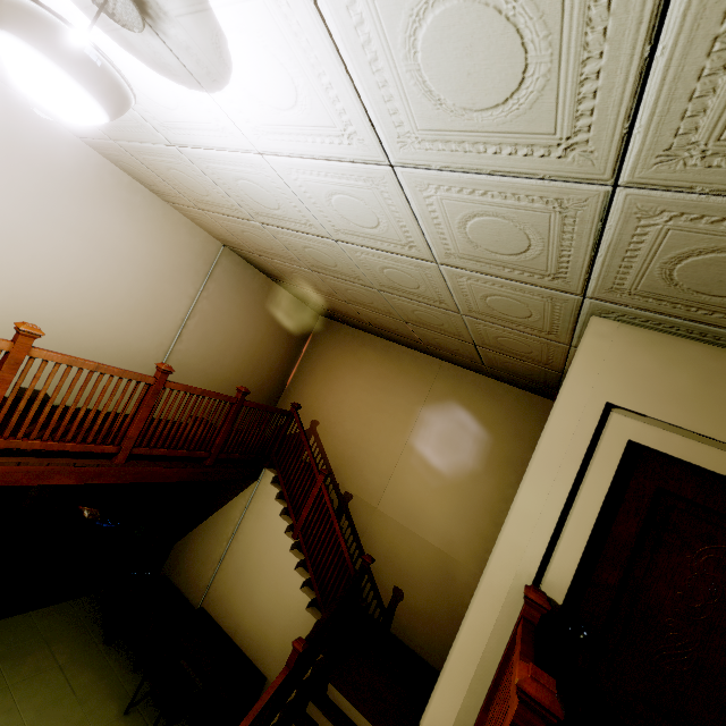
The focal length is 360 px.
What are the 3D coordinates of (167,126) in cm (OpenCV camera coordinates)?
(-138, -166, 255)

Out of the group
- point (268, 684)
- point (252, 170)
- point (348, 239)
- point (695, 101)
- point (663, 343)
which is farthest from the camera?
point (268, 684)

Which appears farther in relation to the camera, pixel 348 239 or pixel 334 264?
pixel 334 264

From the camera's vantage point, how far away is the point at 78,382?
4461 mm

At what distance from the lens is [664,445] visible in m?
2.09

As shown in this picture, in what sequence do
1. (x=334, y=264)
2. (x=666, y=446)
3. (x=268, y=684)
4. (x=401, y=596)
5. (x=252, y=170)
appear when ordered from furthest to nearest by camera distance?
(x=401, y=596) → (x=268, y=684) → (x=334, y=264) → (x=252, y=170) → (x=666, y=446)

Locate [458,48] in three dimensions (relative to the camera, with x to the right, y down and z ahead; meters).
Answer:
(0.30, -0.99, 1.14)

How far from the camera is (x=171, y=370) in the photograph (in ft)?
12.3

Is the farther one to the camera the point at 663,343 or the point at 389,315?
the point at 389,315

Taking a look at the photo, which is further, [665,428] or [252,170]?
[252,170]

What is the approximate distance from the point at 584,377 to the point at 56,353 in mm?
3940

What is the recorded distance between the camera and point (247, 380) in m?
6.76

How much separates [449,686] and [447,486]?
3.75 meters

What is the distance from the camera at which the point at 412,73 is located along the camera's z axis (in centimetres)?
130

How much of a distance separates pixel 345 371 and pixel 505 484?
3467mm

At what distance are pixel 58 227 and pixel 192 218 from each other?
1.42 m

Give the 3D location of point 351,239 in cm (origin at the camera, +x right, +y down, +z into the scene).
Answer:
(-10, -103, 303)

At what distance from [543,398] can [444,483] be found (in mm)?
2062

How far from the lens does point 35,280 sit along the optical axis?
12.5 ft

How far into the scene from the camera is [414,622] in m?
5.54

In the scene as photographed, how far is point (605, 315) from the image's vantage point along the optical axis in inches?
92.4

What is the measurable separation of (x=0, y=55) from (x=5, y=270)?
6.09 ft

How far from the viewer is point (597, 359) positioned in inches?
92.0
